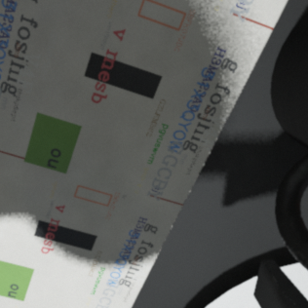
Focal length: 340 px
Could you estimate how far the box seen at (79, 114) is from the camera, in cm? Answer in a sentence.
The box seen at (79, 114) is at a depth of 14 cm.
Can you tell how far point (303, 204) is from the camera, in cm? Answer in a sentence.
The camera is separated from point (303, 204) by 21 cm.
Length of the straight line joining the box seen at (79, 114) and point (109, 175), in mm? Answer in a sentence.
In the real scene, the box seen at (79, 114) and point (109, 175) are separated by 31 mm, point to point.
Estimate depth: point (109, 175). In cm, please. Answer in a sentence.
The range from the camera to point (109, 175) is 15 cm.
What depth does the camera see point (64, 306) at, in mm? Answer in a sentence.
Measured from the camera, point (64, 306) is 174 mm away.
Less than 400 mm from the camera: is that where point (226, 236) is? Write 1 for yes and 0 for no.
1
